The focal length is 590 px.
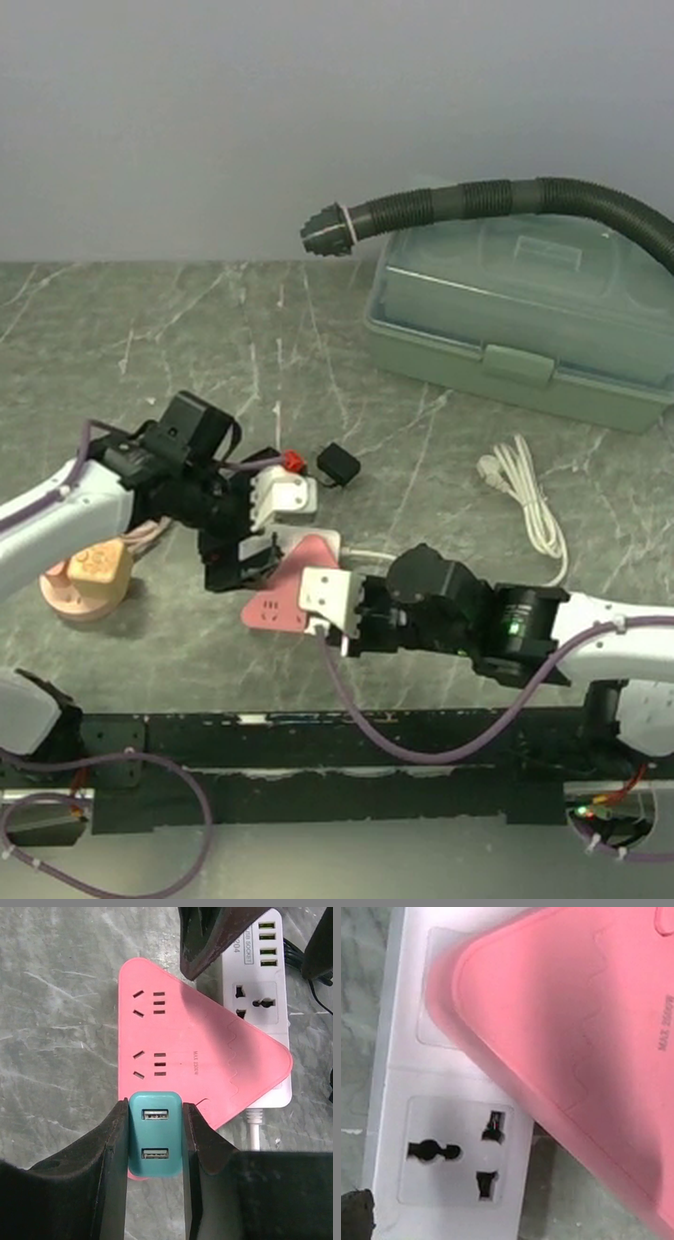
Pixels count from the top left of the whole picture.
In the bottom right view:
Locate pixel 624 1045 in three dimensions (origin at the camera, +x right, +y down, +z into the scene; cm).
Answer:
(3.3, -0.8, 16.4)

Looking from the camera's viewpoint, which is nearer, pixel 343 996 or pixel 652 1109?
pixel 652 1109

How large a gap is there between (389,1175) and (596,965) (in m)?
0.087

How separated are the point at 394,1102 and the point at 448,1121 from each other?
1.7 cm

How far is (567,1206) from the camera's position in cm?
22.0

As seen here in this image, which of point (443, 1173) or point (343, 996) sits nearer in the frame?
point (443, 1173)

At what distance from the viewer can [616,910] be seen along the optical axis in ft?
0.523

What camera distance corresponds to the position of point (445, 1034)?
0.165 metres

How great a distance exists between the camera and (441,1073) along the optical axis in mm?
181

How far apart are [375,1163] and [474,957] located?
7.0cm

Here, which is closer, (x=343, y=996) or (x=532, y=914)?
(x=532, y=914)

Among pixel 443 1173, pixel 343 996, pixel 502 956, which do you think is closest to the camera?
pixel 502 956

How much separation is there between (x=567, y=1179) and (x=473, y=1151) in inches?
1.96

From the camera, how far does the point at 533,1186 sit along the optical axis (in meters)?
0.221

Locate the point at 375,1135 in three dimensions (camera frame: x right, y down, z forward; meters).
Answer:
(-0.040, 0.019, 0.183)

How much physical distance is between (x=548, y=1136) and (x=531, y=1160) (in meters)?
0.011

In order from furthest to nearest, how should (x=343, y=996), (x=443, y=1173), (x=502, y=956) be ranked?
(x=343, y=996)
(x=443, y=1173)
(x=502, y=956)

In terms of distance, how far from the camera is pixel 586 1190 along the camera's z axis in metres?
0.219

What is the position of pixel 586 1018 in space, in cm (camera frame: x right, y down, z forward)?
(2.2, -1.5, 16.0)

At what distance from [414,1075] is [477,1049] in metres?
0.029

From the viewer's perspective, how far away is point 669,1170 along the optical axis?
0.571 ft

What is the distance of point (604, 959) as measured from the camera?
16.0 cm

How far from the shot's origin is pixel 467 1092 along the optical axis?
0.184 m
